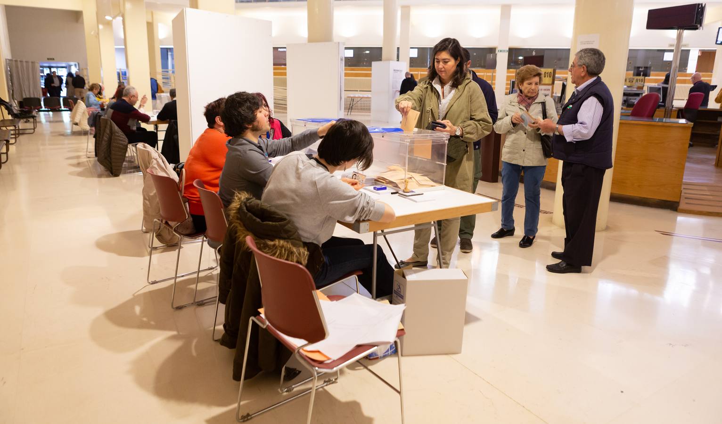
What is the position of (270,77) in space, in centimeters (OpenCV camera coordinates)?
(-97, -143, 537)

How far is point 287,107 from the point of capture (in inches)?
299

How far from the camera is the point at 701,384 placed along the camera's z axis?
2402 mm

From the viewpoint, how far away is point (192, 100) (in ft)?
15.8

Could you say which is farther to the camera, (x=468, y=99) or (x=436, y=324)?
(x=468, y=99)

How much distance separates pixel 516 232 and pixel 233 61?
10.6 ft

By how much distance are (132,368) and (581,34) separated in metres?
4.42

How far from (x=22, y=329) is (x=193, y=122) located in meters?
2.62

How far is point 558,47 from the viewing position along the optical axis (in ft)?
59.2

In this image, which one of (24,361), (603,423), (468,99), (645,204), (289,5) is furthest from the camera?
(289,5)

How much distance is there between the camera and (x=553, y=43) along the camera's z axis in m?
18.0

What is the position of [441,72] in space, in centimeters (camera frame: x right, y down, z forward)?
(54, -93, 336)

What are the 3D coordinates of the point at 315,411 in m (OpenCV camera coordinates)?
(-0.19, 0.85, 2.13)

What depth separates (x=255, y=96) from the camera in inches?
112

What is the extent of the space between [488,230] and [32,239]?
4.07 m

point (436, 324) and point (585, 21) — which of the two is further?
point (585, 21)

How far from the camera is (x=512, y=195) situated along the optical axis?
4.48 meters

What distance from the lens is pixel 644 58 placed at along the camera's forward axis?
17625 mm

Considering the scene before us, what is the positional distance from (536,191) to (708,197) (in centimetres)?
311

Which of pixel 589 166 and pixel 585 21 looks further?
pixel 585 21

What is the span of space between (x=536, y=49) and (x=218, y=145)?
17813mm

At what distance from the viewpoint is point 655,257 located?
411cm

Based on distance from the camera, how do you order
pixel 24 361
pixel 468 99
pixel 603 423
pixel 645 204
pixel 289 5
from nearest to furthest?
pixel 603 423, pixel 24 361, pixel 468 99, pixel 645 204, pixel 289 5
